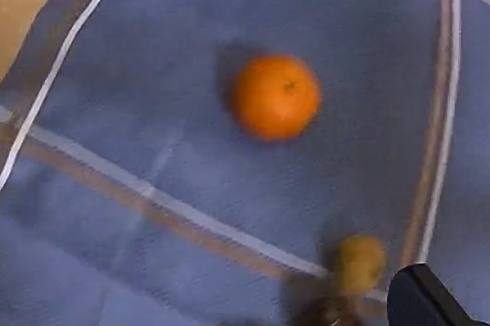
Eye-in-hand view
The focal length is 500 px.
[request] Which edge of the image, left or right, should be trimmed inward to remove the small tan fruit at (360, 263) while keeping the orange at (275, 95)?
[reply] right
[request] If a robot used the small tan fruit at (360, 263)'s position as its estimate of where the orange at (275, 95) is, which way would that estimate be off in the image, left or right?
[reply] right
[request] Suppose a haze effect is added that grows stronger toward the bottom of the picture; which of the small tan fruit at (360, 263) or the orange at (275, 95) looks hazier?
[reply] the small tan fruit
